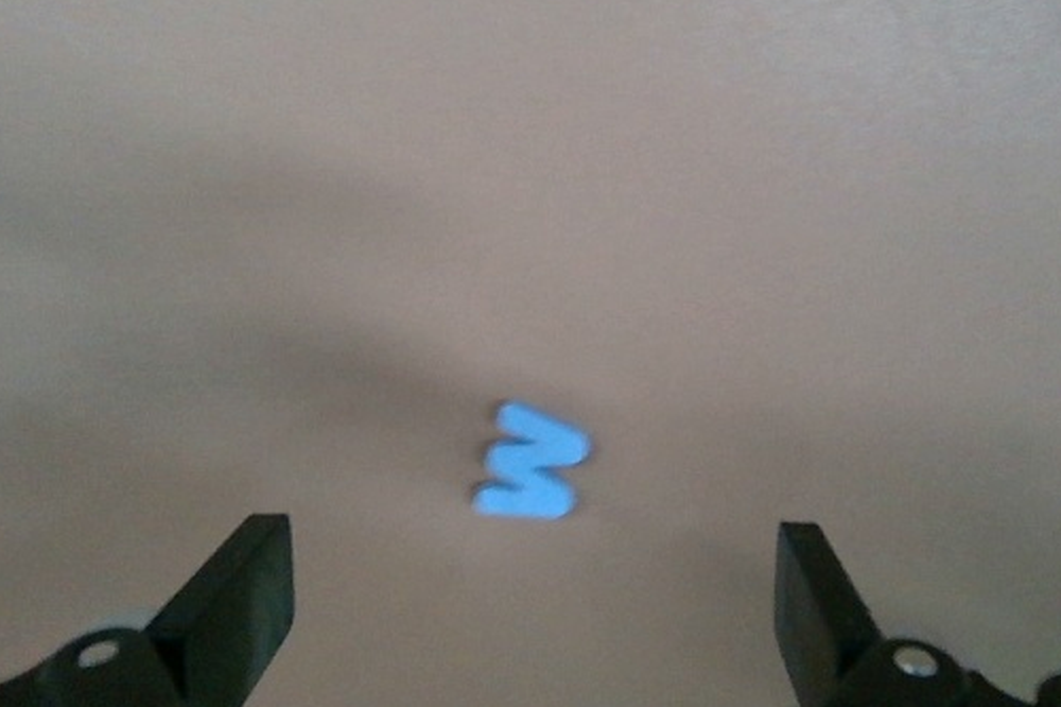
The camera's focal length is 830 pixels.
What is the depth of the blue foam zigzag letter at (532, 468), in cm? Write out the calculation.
True size ≈ 3.5 cm
Edges: (520, 515), (547, 417)
Size in pixels = √((547 − 520)² + (515 − 417)²) = 102 px
Depth = focal length × true size / size in pixels = 830 × 3.5 / 102 = 28.5 cm
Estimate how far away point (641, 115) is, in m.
0.26
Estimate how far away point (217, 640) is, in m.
0.12
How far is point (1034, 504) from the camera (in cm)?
28.5
